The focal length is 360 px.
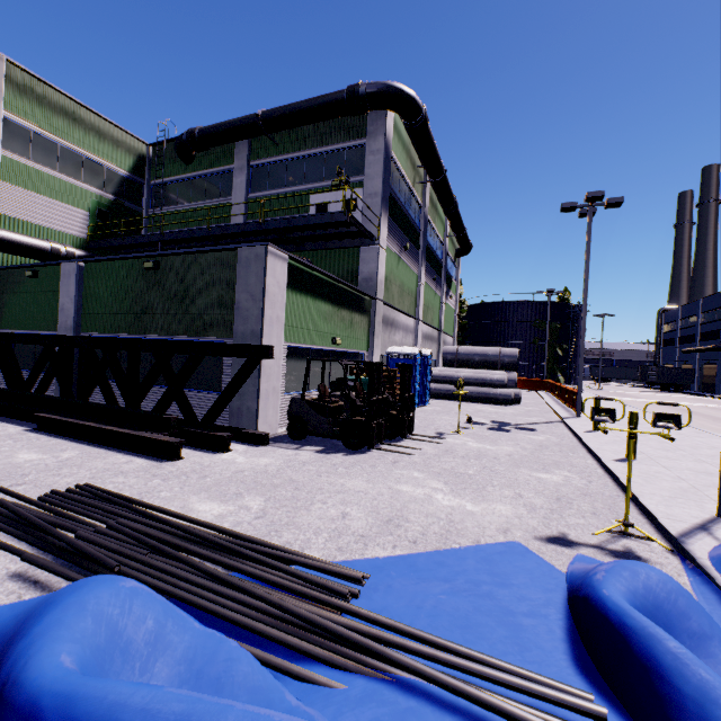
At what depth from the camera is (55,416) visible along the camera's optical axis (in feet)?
29.7

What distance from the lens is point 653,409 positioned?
83.2 ft

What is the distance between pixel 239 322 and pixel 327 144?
1303cm

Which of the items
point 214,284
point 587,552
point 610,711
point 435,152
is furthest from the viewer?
point 435,152

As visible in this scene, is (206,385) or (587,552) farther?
(206,385)

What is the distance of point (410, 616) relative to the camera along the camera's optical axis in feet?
10.3

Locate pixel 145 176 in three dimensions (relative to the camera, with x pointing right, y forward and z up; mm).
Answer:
(-13674, 22969, 11736)

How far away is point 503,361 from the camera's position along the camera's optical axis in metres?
26.7

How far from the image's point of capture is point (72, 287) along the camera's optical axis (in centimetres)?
1253

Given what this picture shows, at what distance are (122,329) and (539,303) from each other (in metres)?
53.7

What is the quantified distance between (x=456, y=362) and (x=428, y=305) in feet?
16.1

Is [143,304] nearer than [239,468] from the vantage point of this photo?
No

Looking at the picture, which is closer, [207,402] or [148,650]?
[148,650]

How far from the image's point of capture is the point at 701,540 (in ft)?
15.5

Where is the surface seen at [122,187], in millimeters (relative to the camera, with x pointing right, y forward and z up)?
(-14427, 21828, 10471)

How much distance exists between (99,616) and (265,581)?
142 cm

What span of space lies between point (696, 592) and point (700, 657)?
155cm

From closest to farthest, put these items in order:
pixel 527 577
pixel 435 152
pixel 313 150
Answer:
pixel 527 577 → pixel 313 150 → pixel 435 152

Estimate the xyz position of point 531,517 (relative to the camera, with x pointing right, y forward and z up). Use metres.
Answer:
(2.60, 5.50, -2.40)

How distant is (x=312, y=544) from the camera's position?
435cm

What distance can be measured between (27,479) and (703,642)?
863 cm

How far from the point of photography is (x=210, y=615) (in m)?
3.03

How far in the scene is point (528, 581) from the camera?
3.73 metres
